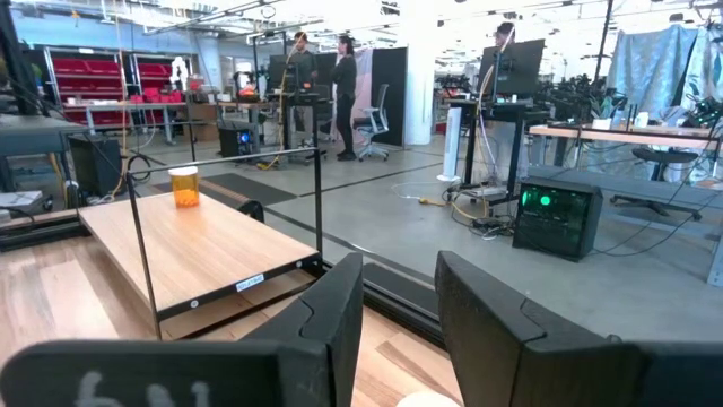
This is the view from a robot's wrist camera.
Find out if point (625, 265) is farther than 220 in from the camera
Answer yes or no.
no
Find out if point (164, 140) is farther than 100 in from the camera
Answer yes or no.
yes
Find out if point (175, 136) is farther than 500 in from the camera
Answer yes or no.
no
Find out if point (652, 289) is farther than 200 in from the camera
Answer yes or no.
no
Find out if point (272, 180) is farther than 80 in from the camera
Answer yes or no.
yes
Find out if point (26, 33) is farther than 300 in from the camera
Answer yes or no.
no
